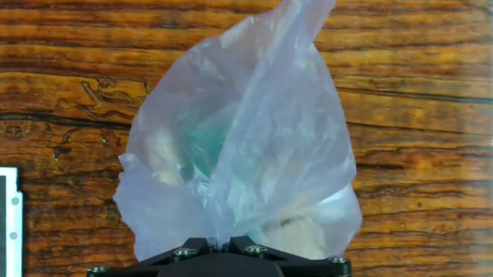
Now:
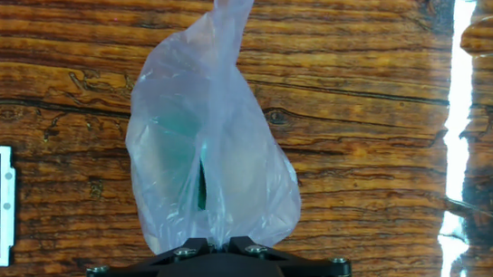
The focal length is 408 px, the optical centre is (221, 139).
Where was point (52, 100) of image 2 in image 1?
[62, 113]
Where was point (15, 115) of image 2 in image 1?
[22, 132]
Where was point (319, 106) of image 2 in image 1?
[372, 111]
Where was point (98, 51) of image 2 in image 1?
[113, 56]
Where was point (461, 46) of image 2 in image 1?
out of view
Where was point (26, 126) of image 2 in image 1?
[34, 144]
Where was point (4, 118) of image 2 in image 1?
[10, 135]
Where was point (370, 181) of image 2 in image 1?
[436, 199]
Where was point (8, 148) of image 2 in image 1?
[14, 170]
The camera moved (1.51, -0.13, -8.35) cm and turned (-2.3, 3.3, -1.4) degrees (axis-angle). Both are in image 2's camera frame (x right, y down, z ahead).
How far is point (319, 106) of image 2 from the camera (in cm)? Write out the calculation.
In image 1: (372, 111)
Lens distortion: small
With the camera's turn undone = (372, 111) rotated by (2.3, -3.3, 1.4) degrees = (347, 99)
Parallax in x = 347 - 319 = 28 px
Pixels from centre = 347 - 221 = 126 px
Depth = (focal length * move right - pixels from centre * move ahead) / parallax = (408 * 1.51 - 126 * (-8.35)) / 28 = (616.08 - (-1052.1)) / 28 = 1668.18 / 28 = 59.6 cm
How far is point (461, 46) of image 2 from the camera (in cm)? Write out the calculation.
In image 1: out of view, so can't triangulate
Depth ~ 61.2 cm
